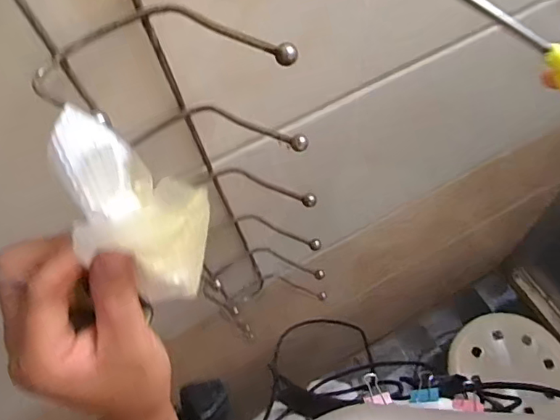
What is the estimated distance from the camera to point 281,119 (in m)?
0.420

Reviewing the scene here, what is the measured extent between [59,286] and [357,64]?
0.287 m

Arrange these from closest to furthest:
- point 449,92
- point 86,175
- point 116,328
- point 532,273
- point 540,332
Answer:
1. point 86,175
2. point 116,328
3. point 449,92
4. point 540,332
5. point 532,273

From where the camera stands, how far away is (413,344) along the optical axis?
4.951 ft

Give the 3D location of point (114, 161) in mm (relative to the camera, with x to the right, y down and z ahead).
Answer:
(-69, -20, 216)

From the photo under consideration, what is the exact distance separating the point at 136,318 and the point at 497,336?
3.703 feet

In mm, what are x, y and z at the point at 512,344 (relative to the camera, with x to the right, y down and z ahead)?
(540, 311, 1179)

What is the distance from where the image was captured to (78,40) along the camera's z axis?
10.44 inches

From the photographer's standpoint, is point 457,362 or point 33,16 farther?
point 457,362

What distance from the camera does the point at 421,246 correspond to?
1065 mm

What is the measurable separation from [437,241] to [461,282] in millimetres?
471

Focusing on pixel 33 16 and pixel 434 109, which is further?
pixel 434 109

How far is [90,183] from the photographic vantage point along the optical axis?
206 mm

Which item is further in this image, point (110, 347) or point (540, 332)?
point (540, 332)

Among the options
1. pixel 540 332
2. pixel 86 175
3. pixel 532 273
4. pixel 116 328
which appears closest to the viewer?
pixel 86 175

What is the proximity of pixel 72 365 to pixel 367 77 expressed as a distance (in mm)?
316

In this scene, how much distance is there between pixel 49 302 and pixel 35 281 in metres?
0.011

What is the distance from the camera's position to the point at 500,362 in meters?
1.163

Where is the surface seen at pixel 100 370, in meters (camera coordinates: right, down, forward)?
(-0.083, 0.074, 0.238)

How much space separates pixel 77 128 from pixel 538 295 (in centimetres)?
151.6

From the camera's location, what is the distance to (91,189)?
0.207 metres

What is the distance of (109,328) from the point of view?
23.7cm

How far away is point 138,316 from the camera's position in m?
0.244
